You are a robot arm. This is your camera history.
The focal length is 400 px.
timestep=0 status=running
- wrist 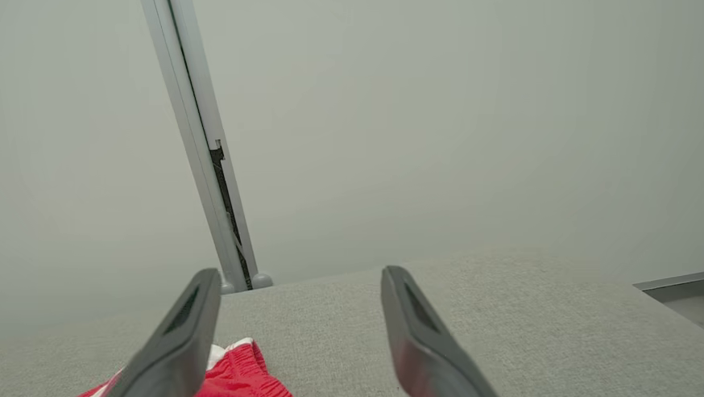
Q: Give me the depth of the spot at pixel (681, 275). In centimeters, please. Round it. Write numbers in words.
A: Eighty-eight centimetres
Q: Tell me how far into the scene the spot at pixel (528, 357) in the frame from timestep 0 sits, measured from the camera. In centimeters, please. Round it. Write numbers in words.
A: Thirty centimetres
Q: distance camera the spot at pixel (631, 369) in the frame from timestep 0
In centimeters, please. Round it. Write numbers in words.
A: Twenty-eight centimetres
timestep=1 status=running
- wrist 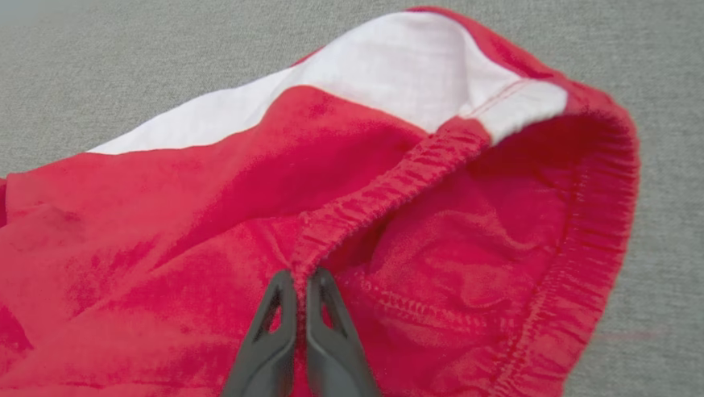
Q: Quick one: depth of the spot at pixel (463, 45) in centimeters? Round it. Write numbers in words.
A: Thirteen centimetres
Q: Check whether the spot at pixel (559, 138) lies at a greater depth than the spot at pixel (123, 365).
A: Yes
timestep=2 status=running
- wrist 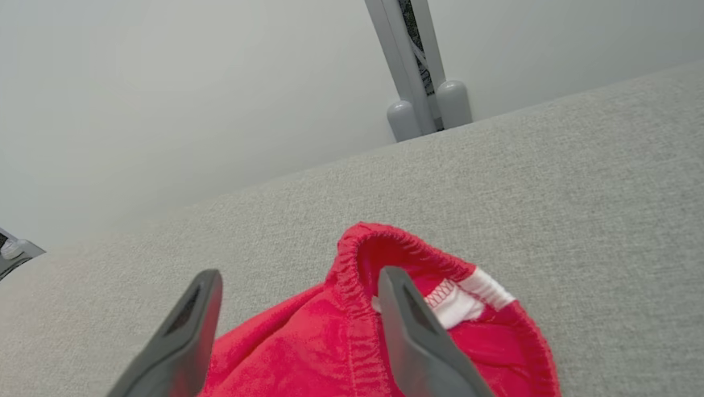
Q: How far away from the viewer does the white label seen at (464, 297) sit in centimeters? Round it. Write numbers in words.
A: Eighteen centimetres
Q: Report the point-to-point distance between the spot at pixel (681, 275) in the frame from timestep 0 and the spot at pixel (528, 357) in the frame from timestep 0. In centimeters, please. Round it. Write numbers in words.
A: Eighty centimetres
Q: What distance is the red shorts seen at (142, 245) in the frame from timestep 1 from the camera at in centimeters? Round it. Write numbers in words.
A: Thirteen centimetres
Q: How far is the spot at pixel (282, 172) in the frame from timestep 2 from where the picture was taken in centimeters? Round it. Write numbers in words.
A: Sixty-nine centimetres
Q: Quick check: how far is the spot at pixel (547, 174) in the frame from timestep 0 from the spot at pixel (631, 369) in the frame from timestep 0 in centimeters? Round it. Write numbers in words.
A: Fifty-three centimetres
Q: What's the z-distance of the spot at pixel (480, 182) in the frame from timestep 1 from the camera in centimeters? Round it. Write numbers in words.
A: Thirteen centimetres
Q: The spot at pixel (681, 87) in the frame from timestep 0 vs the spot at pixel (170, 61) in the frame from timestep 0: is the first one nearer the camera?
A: No
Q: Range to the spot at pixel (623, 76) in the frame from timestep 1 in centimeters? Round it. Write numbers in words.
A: Seventeen centimetres
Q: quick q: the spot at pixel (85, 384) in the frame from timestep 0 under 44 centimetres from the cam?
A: Yes
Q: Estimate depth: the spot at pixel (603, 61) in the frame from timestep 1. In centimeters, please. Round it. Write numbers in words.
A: Seventeen centimetres
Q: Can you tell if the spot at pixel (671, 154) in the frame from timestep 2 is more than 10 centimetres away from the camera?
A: Yes
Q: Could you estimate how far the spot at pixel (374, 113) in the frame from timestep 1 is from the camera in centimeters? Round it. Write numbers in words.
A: Twelve centimetres
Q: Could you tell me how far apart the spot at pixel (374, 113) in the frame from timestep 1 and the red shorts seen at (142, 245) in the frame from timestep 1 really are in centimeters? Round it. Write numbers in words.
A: Nine centimetres
